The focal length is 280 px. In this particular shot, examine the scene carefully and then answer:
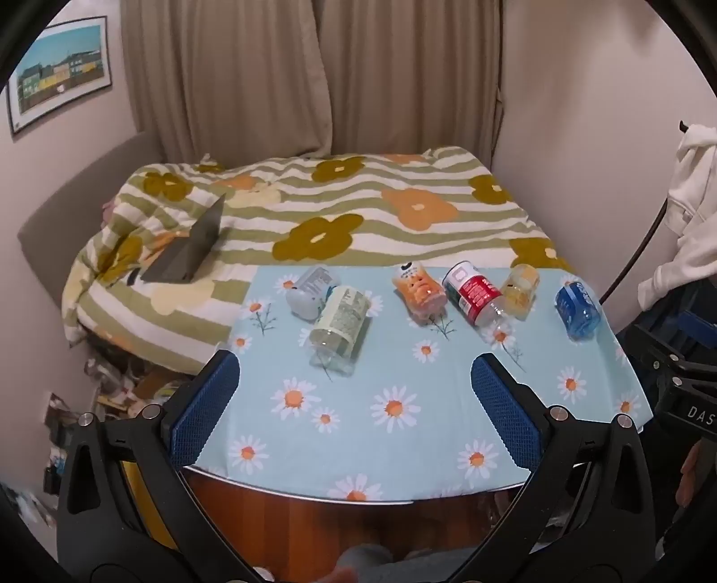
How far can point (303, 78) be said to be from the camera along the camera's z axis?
3.734ft

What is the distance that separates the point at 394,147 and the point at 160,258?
4.450 ft

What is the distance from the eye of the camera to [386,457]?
10.90 inches

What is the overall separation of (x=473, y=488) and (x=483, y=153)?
5.429ft

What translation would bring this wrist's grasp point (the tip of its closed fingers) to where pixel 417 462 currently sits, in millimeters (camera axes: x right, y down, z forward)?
(74, 190, 138)

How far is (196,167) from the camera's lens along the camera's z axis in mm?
1399

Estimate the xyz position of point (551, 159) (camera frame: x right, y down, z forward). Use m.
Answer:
(0.833, -0.488, 0.885)

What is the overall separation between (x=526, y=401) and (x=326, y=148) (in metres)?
1.493

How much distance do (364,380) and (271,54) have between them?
4.934 ft

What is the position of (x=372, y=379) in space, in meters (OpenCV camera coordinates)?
(0.022, 0.143, 0.359)

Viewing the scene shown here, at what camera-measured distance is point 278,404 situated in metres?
0.330

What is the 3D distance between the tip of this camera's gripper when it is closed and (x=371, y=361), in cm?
26.5

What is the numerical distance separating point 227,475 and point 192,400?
0.970 feet

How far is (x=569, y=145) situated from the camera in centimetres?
75.1

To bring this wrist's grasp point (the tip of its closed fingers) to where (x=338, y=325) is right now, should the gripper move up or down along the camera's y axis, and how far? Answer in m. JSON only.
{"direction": "down", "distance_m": 0.031}

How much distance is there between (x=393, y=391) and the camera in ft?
1.128

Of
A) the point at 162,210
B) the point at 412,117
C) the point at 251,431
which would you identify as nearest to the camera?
the point at 251,431

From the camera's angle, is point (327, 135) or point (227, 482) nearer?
point (227, 482)

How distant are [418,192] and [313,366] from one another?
90.7 cm

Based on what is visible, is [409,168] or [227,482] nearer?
[227,482]

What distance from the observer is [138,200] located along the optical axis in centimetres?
86.6

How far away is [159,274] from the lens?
77.3 centimetres

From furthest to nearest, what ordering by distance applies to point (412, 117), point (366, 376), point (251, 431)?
point (412, 117) → point (366, 376) → point (251, 431)

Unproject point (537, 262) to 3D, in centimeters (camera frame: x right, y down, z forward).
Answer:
(47.6, -3.2, 61.0)

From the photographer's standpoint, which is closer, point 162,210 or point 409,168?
point 162,210

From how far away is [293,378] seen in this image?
36.1 centimetres

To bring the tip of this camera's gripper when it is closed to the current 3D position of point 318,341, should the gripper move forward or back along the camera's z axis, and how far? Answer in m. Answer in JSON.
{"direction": "forward", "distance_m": 0.229}
